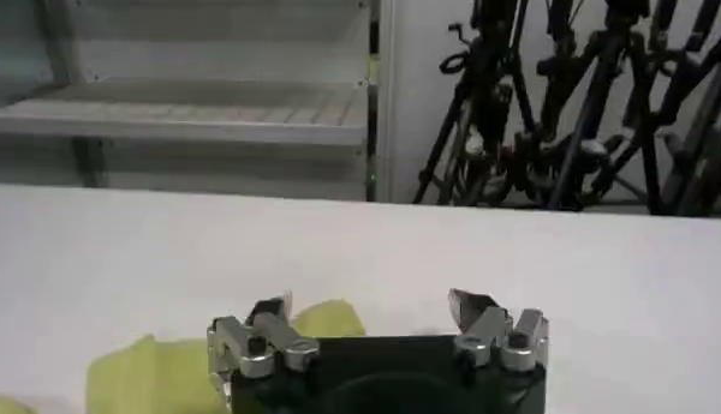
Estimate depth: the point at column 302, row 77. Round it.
114 centimetres
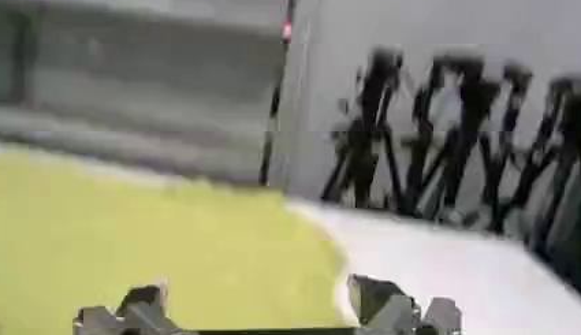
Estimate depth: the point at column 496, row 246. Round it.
50 centimetres
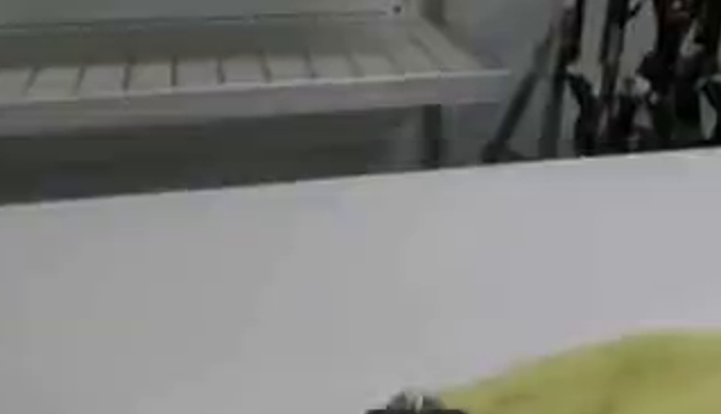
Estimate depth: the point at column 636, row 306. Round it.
36 centimetres
